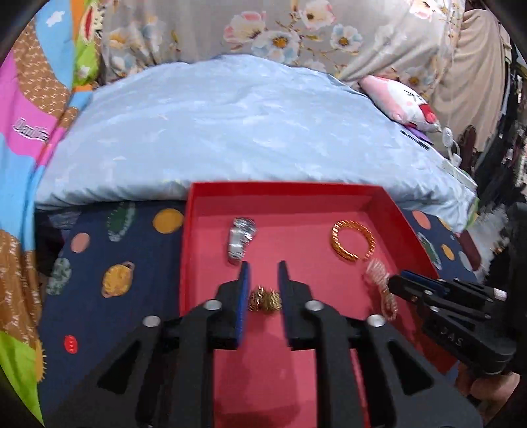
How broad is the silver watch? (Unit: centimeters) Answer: ~2.2 cm
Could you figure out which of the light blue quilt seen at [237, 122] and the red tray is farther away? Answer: the light blue quilt
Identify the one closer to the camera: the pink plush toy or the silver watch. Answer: the silver watch
